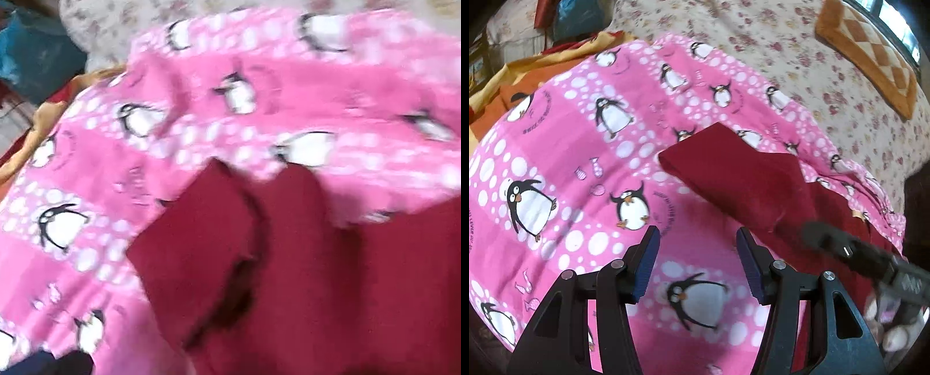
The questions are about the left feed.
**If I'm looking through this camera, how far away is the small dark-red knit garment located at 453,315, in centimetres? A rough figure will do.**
The depth is 13 cm.

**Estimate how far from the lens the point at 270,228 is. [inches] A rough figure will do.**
Somewhere near 7 in.

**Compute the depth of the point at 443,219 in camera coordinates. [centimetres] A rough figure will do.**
18 cm, roughly.

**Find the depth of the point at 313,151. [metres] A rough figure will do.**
Roughly 0.30 m from the viewpoint.

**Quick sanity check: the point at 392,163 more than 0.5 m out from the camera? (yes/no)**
No

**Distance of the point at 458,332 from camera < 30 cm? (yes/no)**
Yes

